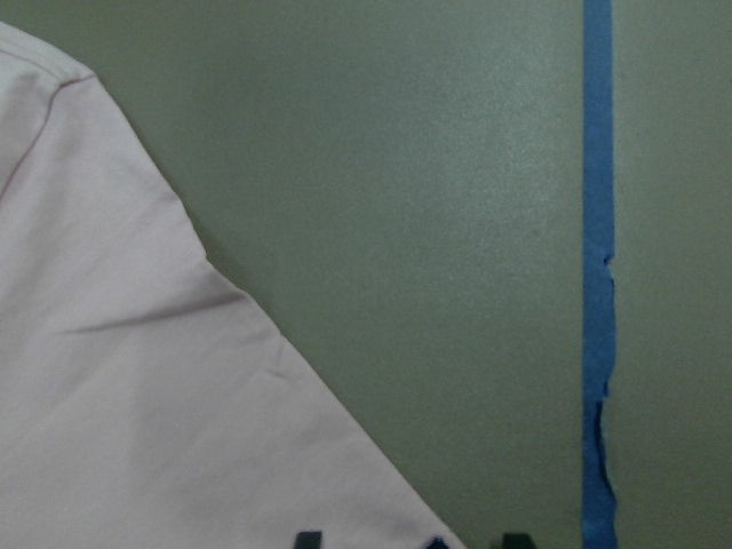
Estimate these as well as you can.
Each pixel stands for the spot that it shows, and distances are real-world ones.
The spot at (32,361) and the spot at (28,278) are 1.2 inches apart.
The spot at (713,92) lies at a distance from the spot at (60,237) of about 9.2 inches.
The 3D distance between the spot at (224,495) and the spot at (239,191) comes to 3.9 inches.
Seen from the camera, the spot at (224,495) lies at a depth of 6.3 inches.
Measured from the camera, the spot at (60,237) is 7.3 inches away.
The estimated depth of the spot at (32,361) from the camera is 6.9 inches.
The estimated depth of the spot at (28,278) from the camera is 7.2 inches.
